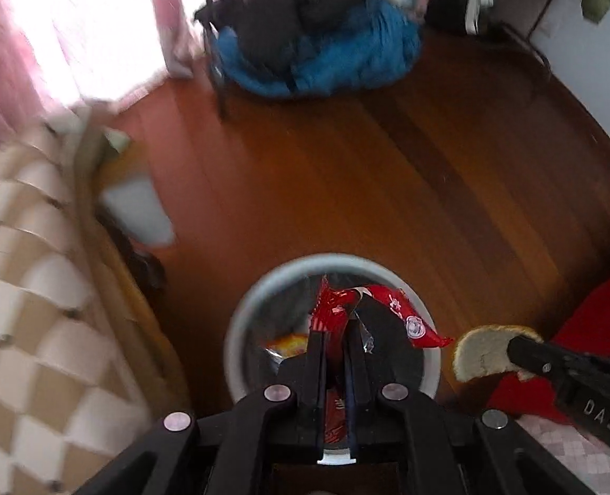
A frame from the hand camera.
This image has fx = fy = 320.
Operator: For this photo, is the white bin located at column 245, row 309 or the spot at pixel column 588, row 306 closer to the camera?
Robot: The white bin located at column 245, row 309
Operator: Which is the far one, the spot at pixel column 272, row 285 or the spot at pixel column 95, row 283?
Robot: The spot at pixel column 272, row 285
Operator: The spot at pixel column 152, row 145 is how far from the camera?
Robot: 801 millimeters
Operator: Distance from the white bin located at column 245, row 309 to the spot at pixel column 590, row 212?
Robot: 1189 millimeters
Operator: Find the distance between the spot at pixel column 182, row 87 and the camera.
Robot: 895 millimeters
